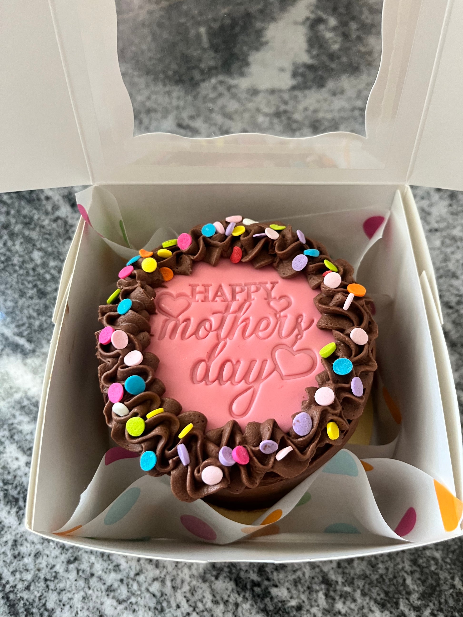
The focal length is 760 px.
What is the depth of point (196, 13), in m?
0.300
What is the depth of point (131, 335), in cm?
29.2
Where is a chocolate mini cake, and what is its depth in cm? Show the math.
Pixel: (234, 361)
Opposite edges: (173, 492), (299, 230)
Apparent span = √((299 - 173)² + (492 - 230)²) = 291 px
Real span ≈ 11.2 cm
Distance from the camera = focal length · real span / apparent span = 760 · 11.2 / 291 = 29.3 cm
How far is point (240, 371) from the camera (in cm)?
29.0
